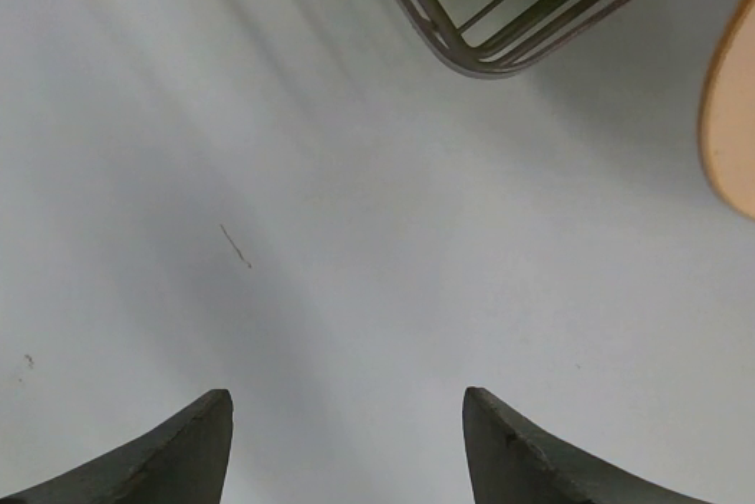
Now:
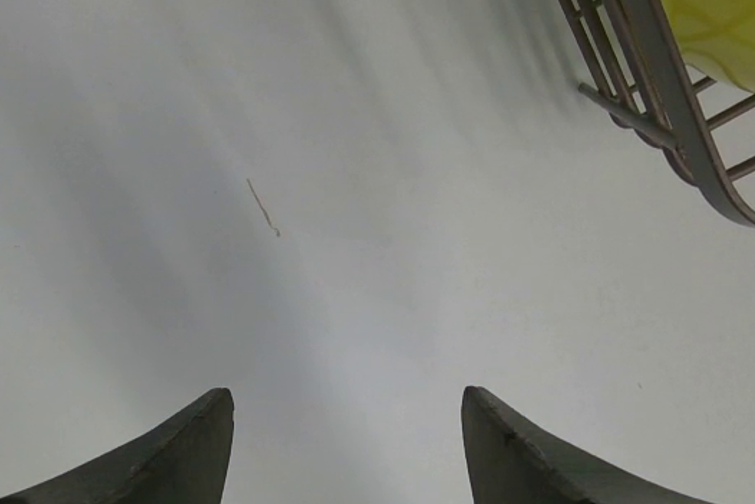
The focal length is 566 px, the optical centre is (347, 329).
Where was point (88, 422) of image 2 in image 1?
[118, 436]
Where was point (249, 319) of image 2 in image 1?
[235, 338]
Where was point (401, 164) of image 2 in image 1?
[340, 197]
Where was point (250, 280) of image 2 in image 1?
[232, 306]
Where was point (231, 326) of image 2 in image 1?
[222, 345]
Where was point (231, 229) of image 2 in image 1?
[213, 265]
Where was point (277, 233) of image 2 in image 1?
[249, 265]
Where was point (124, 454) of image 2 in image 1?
on the gripper
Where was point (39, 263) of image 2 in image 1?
[71, 308]
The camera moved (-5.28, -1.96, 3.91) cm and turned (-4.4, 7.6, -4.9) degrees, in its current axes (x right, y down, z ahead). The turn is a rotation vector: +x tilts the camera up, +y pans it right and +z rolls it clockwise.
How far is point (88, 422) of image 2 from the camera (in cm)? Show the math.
Match in image 1: (118, 436)
Lens distortion: small
Without the rotation = (118, 436) rotated by (4.4, -7.6, 4.9) degrees = (21, 373)
Shift in x = 21 - 88 = -67 px
Pixels from centre = 21 - 347 = -326 px
Depth = (focal length × move right - pixels from centre × move ahead) / shift = (566 × (-5.28) - (-326) × 3.91) / (-67) = (-2988.48 - (-1274.66)) / (-67) = -1713.82 / (-67) = 25.6 cm
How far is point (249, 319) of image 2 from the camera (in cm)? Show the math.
Match in image 1: (235, 338)
Lens distortion: small
Without the rotation = (235, 338) rotated by (4.4, -7.6, 4.9) degrees = (156, 281)
Shift in x = 156 - 249 = -93 px
Pixels from centre = 156 - 347 = -191 px
Depth = (focal length × move right - pixels from centre × move ahead) / shift = (566 × (-5.28) - (-191) × 3.91) / (-93) = (-2988.48 - (-746.81)) / (-93) = -2241.67 / (-93) = 24.1 cm
